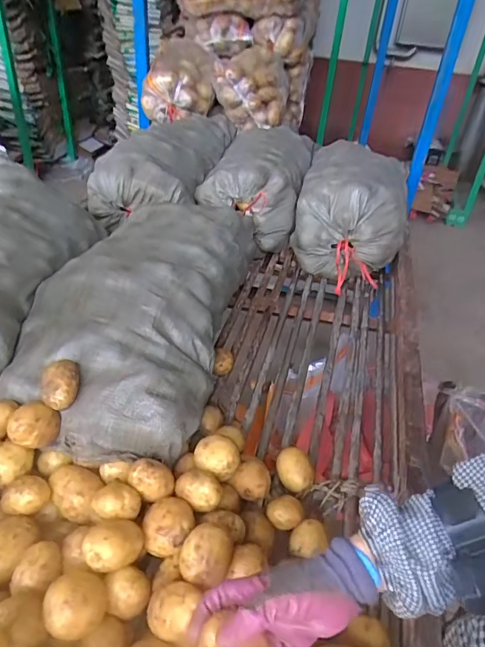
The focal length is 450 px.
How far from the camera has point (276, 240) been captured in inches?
51.17

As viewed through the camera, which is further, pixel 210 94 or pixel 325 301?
pixel 210 94

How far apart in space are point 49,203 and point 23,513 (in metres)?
0.713

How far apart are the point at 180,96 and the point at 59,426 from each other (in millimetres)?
2058

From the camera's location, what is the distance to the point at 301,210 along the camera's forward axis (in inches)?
49.48

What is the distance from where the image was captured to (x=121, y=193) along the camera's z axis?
1242 mm

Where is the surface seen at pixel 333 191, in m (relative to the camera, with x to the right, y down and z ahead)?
(0.243, -0.352, 1.203)

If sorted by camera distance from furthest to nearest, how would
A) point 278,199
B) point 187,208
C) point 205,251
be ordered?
point 278,199
point 187,208
point 205,251

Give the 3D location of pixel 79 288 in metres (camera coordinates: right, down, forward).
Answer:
(-0.284, -0.061, 0.784)

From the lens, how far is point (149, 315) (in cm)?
77.1

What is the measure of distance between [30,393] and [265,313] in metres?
0.638

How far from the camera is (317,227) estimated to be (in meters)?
1.193

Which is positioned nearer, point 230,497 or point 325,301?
point 230,497

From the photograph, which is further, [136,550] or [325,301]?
[325,301]

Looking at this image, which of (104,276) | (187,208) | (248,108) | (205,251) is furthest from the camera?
(248,108)

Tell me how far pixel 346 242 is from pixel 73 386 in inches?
31.38

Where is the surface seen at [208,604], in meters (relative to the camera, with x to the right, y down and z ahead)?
(-0.030, 0.253, 0.405)

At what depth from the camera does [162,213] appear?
1067 mm

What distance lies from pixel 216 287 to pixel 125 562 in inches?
20.50

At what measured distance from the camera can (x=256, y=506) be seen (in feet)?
2.110

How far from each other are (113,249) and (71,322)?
202 millimetres

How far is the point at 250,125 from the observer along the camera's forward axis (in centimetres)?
228.5

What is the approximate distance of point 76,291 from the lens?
779mm
